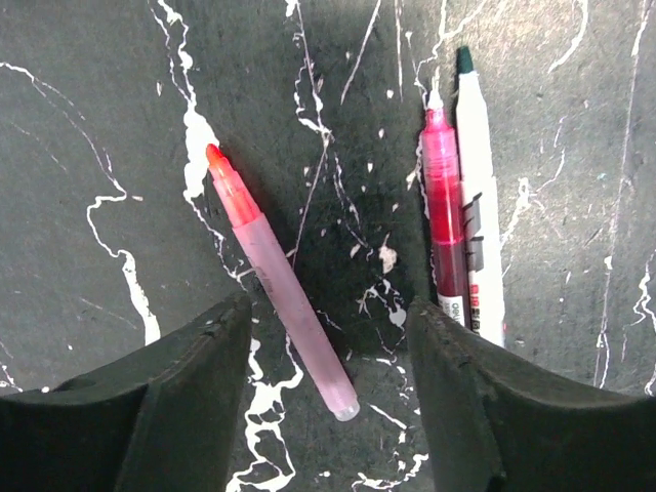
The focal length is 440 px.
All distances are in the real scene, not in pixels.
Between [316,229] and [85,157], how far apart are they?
7.8 centimetres

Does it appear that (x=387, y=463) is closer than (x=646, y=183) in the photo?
No

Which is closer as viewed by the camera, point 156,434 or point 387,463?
point 156,434

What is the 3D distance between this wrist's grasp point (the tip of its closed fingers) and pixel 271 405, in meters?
0.054

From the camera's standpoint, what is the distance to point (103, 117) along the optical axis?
139 millimetres

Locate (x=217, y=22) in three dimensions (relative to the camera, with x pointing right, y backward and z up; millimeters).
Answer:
(-31, -125, 63)

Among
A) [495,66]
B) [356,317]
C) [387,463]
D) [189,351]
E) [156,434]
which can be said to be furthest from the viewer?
[387,463]

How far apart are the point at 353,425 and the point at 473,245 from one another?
8.8 cm

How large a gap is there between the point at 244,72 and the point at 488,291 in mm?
98

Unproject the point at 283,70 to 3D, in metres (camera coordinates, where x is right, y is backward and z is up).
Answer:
(-0.013, -0.127, 0.050)

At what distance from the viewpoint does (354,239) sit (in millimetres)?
144

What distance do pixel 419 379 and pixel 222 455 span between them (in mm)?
56

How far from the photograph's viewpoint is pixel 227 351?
0.113m

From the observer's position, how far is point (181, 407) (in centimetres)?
8.1

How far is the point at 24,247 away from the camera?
159 mm

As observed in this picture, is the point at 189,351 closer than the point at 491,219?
Yes

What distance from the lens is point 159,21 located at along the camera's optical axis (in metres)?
0.126

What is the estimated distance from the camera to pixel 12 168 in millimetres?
148

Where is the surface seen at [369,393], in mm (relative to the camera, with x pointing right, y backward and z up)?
(16, -165, -55)

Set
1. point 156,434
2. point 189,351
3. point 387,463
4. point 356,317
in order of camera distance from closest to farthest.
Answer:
point 156,434 → point 189,351 → point 356,317 → point 387,463

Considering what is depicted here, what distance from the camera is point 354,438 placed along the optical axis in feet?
0.572

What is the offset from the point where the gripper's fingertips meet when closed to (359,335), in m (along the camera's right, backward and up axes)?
(0.011, -0.008, -0.013)

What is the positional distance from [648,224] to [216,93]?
135 mm

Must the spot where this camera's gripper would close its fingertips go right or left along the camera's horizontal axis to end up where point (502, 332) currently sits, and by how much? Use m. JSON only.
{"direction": "right", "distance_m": 0.057}

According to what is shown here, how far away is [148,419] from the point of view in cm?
6.7

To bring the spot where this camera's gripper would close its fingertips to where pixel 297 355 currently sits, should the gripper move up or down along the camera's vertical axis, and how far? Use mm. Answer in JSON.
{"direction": "down", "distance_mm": 21}

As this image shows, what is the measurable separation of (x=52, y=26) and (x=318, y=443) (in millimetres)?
170
